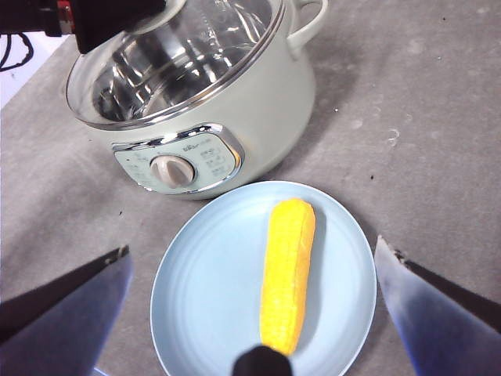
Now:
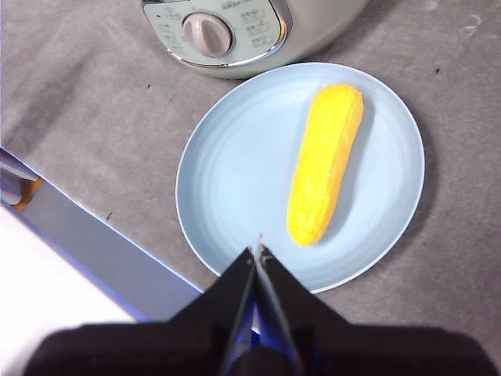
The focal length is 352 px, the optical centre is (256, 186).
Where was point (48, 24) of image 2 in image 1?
[22, 163]
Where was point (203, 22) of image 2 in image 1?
[168, 162]
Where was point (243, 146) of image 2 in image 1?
[214, 262]
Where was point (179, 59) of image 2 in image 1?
[149, 190]
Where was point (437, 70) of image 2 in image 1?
[372, 177]
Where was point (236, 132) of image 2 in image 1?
[205, 249]
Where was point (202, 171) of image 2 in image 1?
[176, 292]
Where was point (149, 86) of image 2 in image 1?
[121, 213]
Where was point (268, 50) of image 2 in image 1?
[227, 176]
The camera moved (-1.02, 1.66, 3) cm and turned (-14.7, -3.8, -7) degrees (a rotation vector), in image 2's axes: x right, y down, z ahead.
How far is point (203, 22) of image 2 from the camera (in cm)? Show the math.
Same point in image 1: (168, 162)
Lens distortion: small
With the camera's turn undone = (168, 162) rotated by (14.7, 3.8, 7) degrees = (198, 59)
Shift in y = 59 - 22 = 37 px
Pixels from centre = 59 - 186 = -127 px
Depth = (focal length * move down - pixels from centre * move ahead) / shift = (352 * 1.66 - (-127) * 3) / 37 = (584.32 - (-381)) / 37 = 965.32 / 37 = 26.1 cm
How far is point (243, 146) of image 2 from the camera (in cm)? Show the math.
Same point in image 1: (214, 262)
Lens distortion: small
With the camera's turn undone = (214, 262) rotated by (14.7, 3.8, 7) degrees = (235, 166)
Shift in y = 166 - 146 = 20 px
Pixels from centre = 166 - 186 = -20 px
Depth = (focal length * move down - pixels from centre * move ahead) / shift = (352 * 1.66 - (-20) * 3) / 20 = (584.32 - (-60)) / 20 = 644.32 / 20 = 32.2 cm
